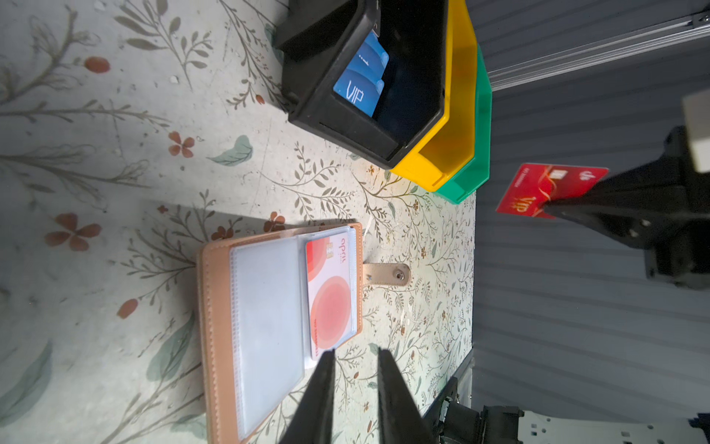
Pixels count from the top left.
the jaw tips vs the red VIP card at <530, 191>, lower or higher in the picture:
Lower.
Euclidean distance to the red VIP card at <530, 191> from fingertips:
21.5 centimetres.
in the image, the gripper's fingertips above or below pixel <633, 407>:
Above.
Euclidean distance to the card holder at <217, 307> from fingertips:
6.6 centimetres.
